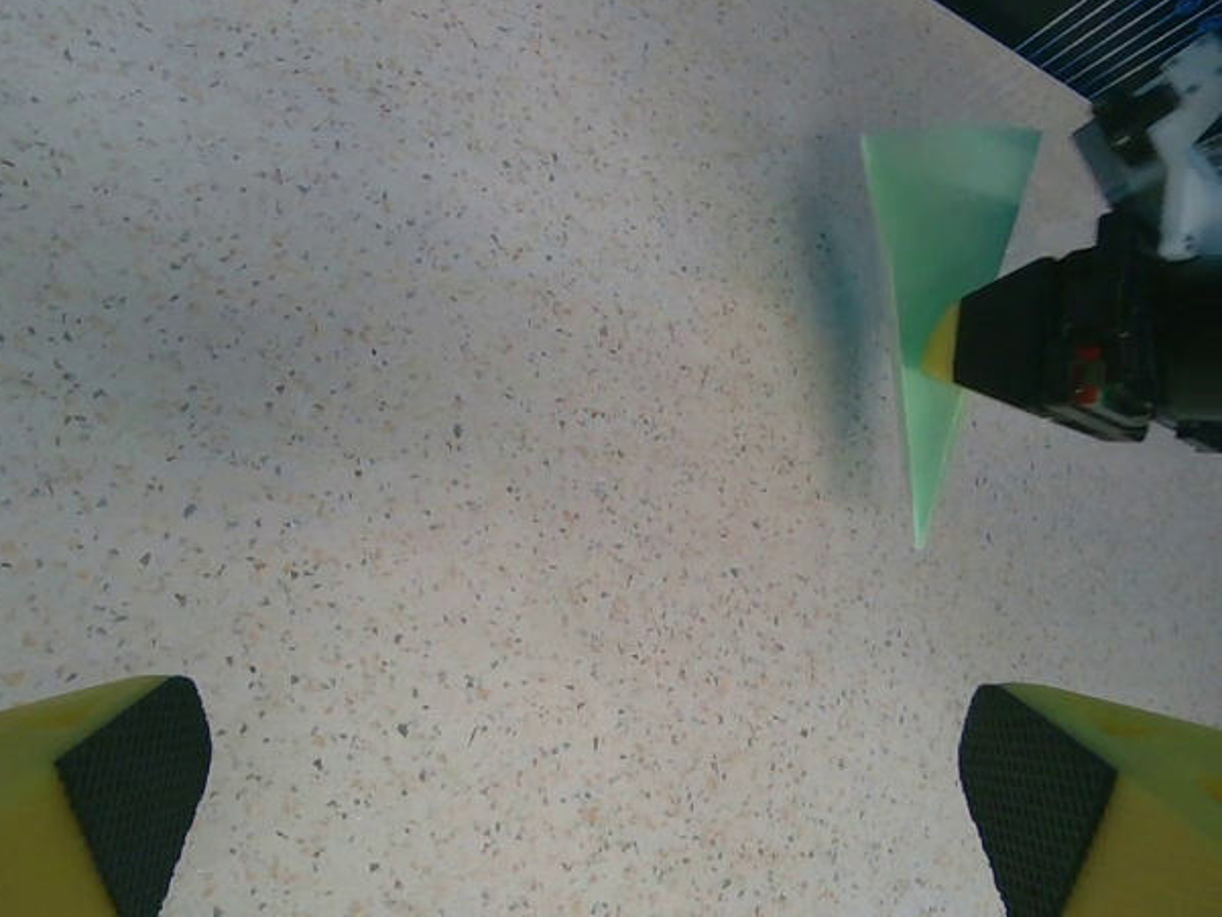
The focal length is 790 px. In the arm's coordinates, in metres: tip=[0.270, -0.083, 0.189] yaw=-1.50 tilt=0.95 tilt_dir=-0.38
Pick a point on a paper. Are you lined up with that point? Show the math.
Paper: pixel (948, 186)
Spot straight below the gripper: (276, 714)
Offset right in the picture ≈ 0.249 m
Offset up in the picture ≈ 0.231 m
Picture right, in the arm's axes = (cos(yaw), sin(yaw)) = (cos(-1.50), sin(-1.50)) = (0.071, -0.997)
Picture up, in the arm's axes = (-sin(yaw), cos(yaw)) = (0.997, 0.071)
Move = offset right * picture right + offset up * picture up = 0.249 * (0.071, -0.997) + 0.231 * (0.997, 0.071) = (0.248, -0.232) m
Goal = tip + move = (0.270, -0.083) + (0.248, -0.232) = (0.518, -0.315) m
Distance to move = sqrt(0.248^2 + (-0.232)^2) = 0.340 m
Lined up (within 0.02 m)? 0.340 >= 0.02, so no
